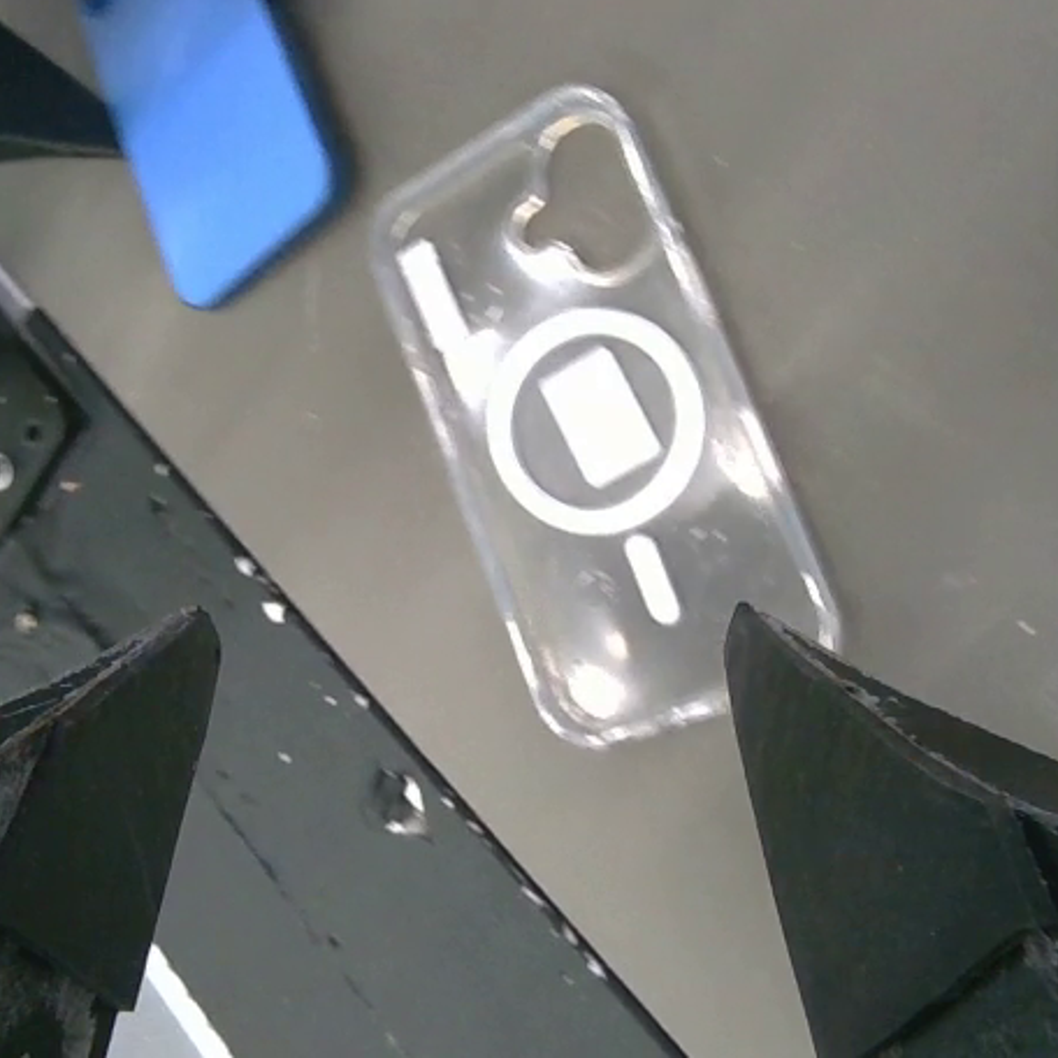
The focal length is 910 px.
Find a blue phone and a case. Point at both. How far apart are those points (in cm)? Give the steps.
Blue phone: pixel (223, 140), depth ≈ 25.8 cm
Case: pixel (620, 483), depth ≈ 22.5 cm
Difference across the image ≈ 14.7 cm
Depth difference = 25.8 − 22.5 = 3.3 cm
Distance = √(difference across the image² + depth difference²) = √(14.7² + 3.3²) = 15.1 cm
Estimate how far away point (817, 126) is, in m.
0.20
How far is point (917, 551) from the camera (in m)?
0.20
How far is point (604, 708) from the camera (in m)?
0.23
